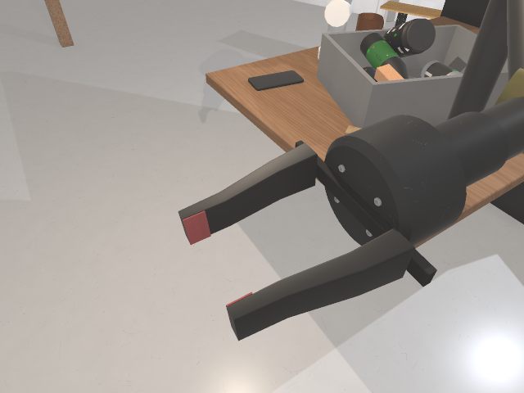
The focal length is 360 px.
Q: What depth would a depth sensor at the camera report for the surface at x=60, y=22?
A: approximately 2.648 metres
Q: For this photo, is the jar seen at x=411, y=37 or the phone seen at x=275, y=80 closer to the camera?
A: the jar
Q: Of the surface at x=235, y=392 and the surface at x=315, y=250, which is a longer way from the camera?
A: the surface at x=315, y=250
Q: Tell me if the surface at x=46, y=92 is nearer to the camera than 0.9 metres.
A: no
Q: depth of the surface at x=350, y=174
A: approximately 0.225 metres
